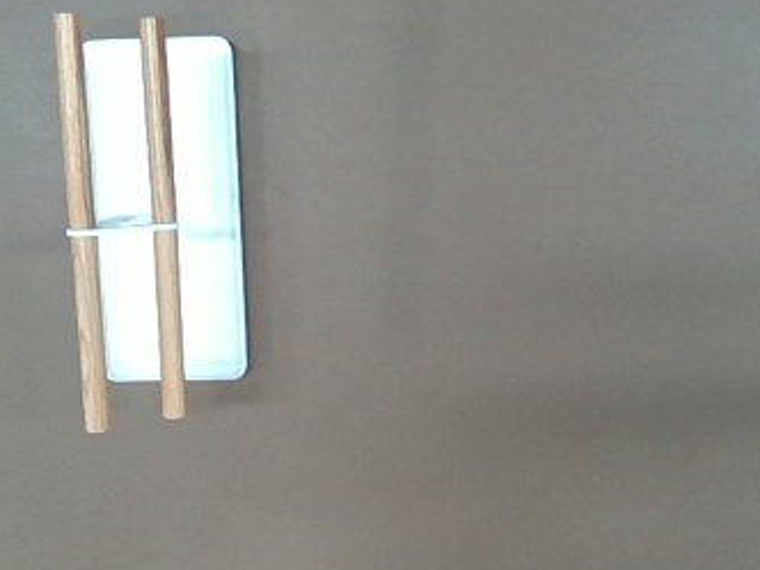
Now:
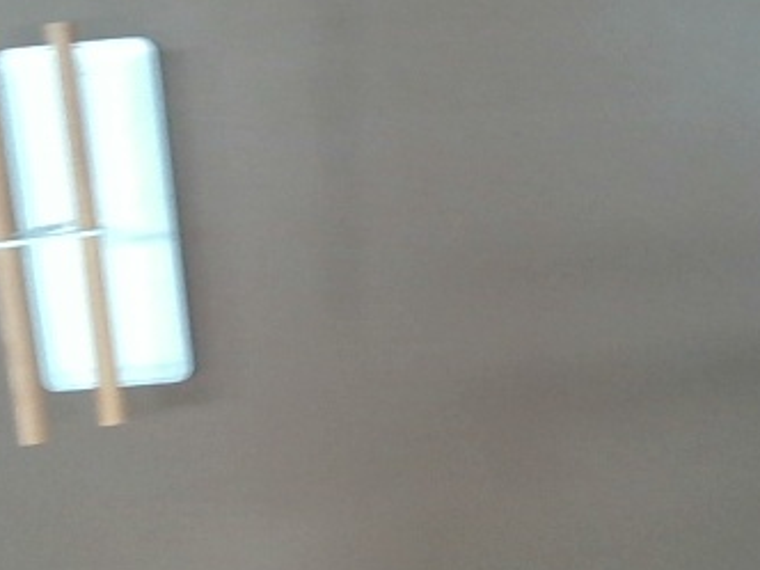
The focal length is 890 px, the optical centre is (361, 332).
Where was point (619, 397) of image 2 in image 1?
[670, 421]
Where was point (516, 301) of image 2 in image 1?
[574, 319]
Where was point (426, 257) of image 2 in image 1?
[488, 271]
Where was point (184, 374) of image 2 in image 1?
[238, 372]
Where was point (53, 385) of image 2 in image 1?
[113, 375]
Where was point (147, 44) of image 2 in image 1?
[224, 43]
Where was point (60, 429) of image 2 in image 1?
[119, 419]
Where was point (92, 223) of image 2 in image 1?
[170, 216]
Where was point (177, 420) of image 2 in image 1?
[230, 416]
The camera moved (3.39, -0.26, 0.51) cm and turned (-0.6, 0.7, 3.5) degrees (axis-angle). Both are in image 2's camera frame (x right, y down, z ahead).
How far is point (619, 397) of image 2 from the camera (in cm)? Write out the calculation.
Same point in image 1: (670, 421)
Lens distortion: small
Without the rotation = (670, 421) rotated by (0.6, -0.7, -3.5) degrees = (662, 393)
Disparity in x = 662 - 619 = 43 px
Pixels from centre = 662 - 361 = 301 px
Depth = (focal length * move right - pixels from centre * move ahead) / disparity = (890 * 3.39 - 301 * 0.51) / 43 = (3017.1 - 153.51) / 43 = 2863.59 / 43 = 66.6 cm
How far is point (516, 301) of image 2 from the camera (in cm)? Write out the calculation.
Same point in image 1: (574, 319)
Lens distortion: small
Without the rotation = (574, 319) rotated by (0.6, -0.7, -3.5) degrees = (561, 297)
Disparity in x = 561 - 516 = 45 px
Pixels from centre = 561 - 361 = 200 px
Depth = (focal length * move right - pixels from centre * move ahead) / disparity = (890 * 3.39 - 200 * 0.51) / 45 = (3017.1 - 102) / 45 = 2915.1 / 45 = 64.8 cm
